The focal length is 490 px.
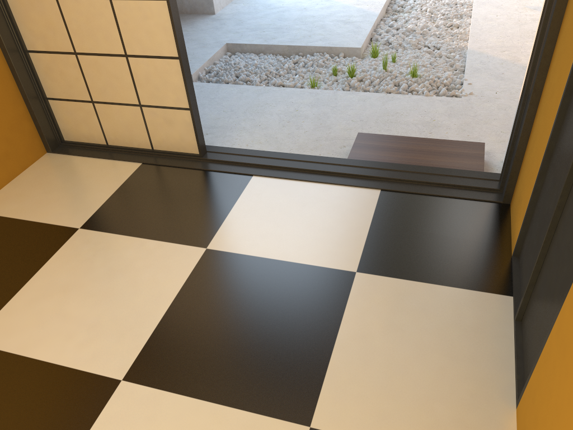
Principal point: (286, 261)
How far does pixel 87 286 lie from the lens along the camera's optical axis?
2.03 metres

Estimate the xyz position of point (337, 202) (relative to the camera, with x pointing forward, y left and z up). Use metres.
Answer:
(2.35, -0.24, 0.28)

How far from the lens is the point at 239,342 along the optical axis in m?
1.76

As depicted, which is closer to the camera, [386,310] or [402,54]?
[386,310]

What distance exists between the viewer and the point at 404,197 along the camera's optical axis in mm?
2334

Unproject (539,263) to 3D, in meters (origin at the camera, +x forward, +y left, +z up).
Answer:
(1.54, -0.79, -0.01)

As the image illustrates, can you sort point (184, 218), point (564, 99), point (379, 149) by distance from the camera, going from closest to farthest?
point (564, 99), point (184, 218), point (379, 149)

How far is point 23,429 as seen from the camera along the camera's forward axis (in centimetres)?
157

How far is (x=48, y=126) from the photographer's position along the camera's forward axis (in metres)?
2.86

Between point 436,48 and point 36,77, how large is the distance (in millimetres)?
3101

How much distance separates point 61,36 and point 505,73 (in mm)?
2959

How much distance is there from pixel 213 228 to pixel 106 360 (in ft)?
2.56

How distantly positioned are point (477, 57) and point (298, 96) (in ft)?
4.87

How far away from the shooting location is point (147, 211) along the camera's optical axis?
7.88 feet

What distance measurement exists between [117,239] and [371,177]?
4.10ft

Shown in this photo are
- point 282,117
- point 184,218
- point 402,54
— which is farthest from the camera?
point 402,54

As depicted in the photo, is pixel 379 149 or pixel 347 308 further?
pixel 379 149

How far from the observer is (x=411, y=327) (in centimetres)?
176

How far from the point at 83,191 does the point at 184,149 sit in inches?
22.8

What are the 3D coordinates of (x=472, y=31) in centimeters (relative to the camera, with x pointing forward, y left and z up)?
(430, -162, 201)

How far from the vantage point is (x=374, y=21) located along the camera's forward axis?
449cm

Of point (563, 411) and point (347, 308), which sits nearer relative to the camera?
point (563, 411)

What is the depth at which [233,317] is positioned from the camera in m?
1.85
